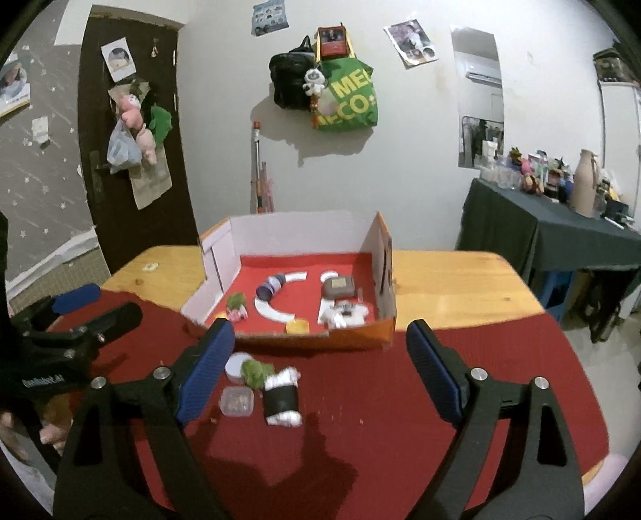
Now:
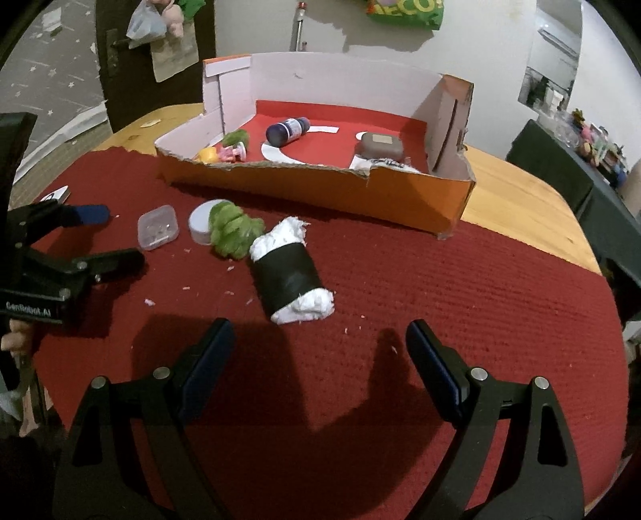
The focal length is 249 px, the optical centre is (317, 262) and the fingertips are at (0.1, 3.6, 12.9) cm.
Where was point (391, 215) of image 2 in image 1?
[349, 345]
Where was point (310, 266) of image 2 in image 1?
[296, 400]
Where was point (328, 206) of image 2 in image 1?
[309, 347]
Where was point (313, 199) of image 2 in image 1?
[298, 345]
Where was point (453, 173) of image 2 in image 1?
[387, 304]
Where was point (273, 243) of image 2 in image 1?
[276, 381]
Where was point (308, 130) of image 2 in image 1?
[285, 281]
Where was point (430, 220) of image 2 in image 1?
[374, 342]
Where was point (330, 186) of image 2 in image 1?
[307, 340]
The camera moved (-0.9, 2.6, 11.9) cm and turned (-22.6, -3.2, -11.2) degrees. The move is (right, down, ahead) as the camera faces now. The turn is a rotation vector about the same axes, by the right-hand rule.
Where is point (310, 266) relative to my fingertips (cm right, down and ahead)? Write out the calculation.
Same point in image 1: (296, 400)
Lens distortion: too large to triangulate
Depth ≈ 13.3 cm
Right of the camera = (x - centre x) * depth / focal length = (310 - 317) * 13.3 / 249 = -0.4 cm
Down from the camera = (y - centre y) * depth / focal length = (266 - 262) * 13.3 / 249 = 0.2 cm
From the fingertips = (right, down, depth) - fingertips = (-0.4, 0.2, 13.3) - (0.1, 3.6, 12.9) = (-0.5, -3.4, 0.4) cm
Would the fingertips close on that exact spot? no
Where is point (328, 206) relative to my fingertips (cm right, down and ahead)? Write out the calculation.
Same point in image 1: (309, 347)
Lens distortion: too large to triangulate
Depth ≈ 17.9 cm
Right of the camera = (x - centre x) * depth / focal length = (328 - 317) * 17.9 / 249 = 0.8 cm
Down from the camera = (y - centre y) * depth / focal length = (206 - 262) * 17.9 / 249 = -4.0 cm
From the fingertips = (right, down, depth) - fingertips = (0.8, -4.0, 17.9) - (0.1, 3.6, 12.9) = (0.7, -7.6, 5.0) cm
Would the fingertips close on that exact spot? no
